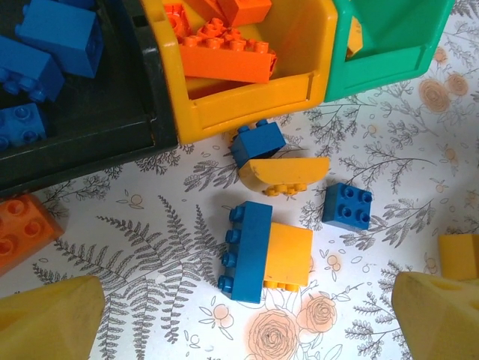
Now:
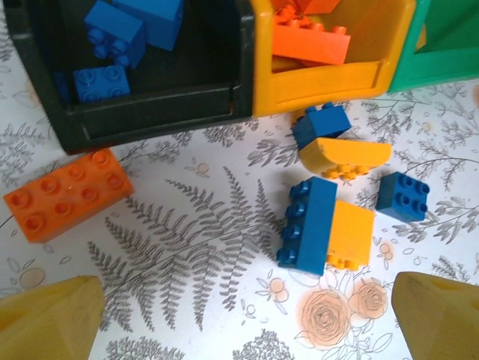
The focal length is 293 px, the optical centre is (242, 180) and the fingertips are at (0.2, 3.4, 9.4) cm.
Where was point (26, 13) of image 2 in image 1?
out of view
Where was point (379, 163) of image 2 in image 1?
[317, 179]
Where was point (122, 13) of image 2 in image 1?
[27, 47]
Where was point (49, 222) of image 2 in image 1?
out of view
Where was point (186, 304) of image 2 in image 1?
[126, 342]
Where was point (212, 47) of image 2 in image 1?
[135, 72]
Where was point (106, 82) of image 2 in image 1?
[17, 123]
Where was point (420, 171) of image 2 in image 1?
[367, 176]
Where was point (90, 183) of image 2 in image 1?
[7, 234]
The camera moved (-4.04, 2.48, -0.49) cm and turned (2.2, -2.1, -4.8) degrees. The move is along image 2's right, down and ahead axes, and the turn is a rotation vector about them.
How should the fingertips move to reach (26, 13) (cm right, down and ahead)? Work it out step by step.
In image 1: out of view, so can't triangulate
Depth by eye: about 13.3 cm
Right of the camera = (x - centre x) * depth / focal length = (26 - 242) * 13.3 / 293 = -9.8 cm
Down from the camera = (y - centre y) * depth / focal length = (13 - 180) * 13.3 / 293 = -7.6 cm
Offset = (right, down, depth) - fingertips = (-9.8, -7.6, 13.3) - (0.2, 3.4, 9.4) = (-10.0, -11.0, 3.9) cm
Between the fingers? no
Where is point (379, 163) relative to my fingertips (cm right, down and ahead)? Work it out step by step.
In image 1: (317, 179)
Lens distortion: small
Corrected for the turn = (317, 179) rotated by (-2.2, 2.1, 4.8) degrees = (328, 197)
Disparity in x = 328 - 379 = -51 px
Pixels from centre = 328 - 242 = 86 px
Depth = (focal length * move right - pixels from centre * move ahead) / disparity = (293 * (-4.04) - 86 * (-0.49)) / (-51) = (-1183.72 - (-42.14)) / (-51) = -1141.58 / (-51) = 22.4 cm
Right of the camera = (x - centre x) * depth / focal length = (379 - 242) * 22.4 / 293 = 10.5 cm
Down from the camera = (y - centre y) * depth / focal length = (163 - 180) * 22.4 / 293 = -1.3 cm
Offset = (right, down, depth) - fingertips = (10.5, -1.3, 22.4) - (0.2, 3.4, 9.4) = (10.3, -4.7, 13.0) cm
Between the fingers? no
